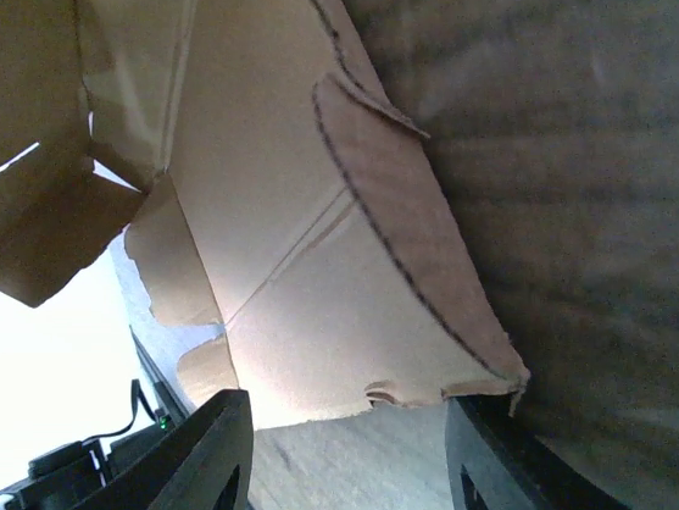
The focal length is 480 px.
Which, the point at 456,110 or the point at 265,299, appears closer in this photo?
the point at 456,110

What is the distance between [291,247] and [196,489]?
7.0cm

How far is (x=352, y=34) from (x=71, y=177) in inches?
8.37

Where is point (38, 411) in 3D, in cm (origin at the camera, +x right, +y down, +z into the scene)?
(-43.2, 22.4, 68.3)

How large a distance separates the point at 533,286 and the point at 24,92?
0.205m

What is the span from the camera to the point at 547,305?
0.073 m

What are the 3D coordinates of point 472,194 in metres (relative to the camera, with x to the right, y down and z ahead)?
(0.022, -0.010, 0.080)

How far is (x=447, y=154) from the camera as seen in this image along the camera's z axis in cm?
8.2

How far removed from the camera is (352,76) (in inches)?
3.53

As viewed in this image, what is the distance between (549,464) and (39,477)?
462mm

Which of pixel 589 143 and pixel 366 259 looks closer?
pixel 589 143

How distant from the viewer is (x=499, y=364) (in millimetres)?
79

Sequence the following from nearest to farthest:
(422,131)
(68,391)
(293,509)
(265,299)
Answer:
(422,131) → (265,299) → (293,509) → (68,391)

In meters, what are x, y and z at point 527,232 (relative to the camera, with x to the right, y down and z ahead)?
(0.029, -0.004, 0.073)

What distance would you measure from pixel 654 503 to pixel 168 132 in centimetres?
19.6

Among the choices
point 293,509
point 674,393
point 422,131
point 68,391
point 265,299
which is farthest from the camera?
point 68,391

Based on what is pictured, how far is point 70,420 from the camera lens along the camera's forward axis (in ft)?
2.324

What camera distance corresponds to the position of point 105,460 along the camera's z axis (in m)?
0.441

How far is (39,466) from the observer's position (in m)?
0.403

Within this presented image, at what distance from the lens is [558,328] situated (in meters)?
0.073

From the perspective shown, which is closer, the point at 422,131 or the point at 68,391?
the point at 422,131

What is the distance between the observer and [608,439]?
7.1cm

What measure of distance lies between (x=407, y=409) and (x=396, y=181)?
5.9 cm
